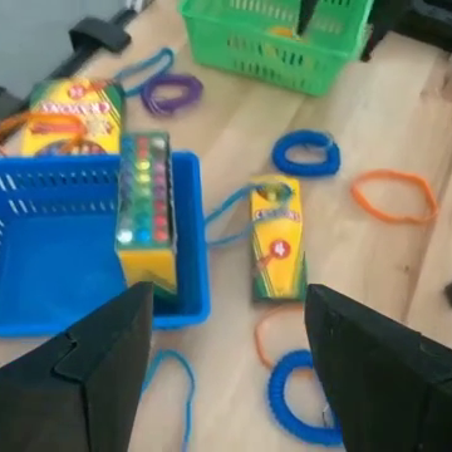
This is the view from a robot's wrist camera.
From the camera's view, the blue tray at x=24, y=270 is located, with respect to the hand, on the left.
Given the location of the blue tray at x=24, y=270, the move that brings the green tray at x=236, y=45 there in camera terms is 154 millimetres left, 187 millimetres down and 69 millimetres back.
